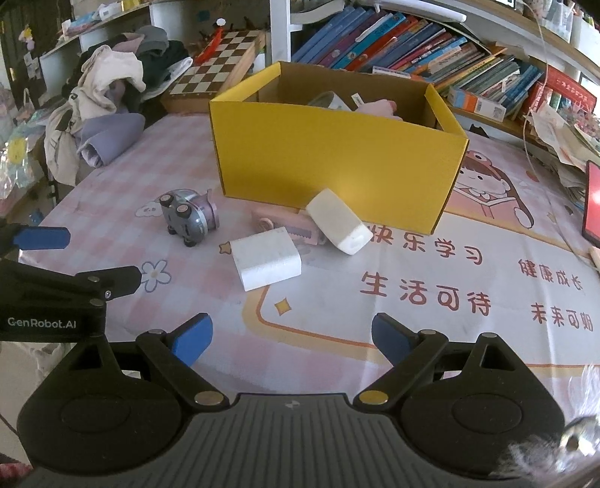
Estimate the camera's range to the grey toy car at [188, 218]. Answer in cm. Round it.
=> Approx. 24cm
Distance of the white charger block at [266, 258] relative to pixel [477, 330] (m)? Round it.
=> Approx. 0.20m
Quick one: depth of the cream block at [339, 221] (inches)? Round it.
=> Approx. 9in
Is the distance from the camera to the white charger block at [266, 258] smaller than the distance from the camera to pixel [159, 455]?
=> No
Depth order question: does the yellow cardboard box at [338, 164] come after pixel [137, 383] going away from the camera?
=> Yes
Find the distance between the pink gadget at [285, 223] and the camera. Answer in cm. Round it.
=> Approx. 26cm
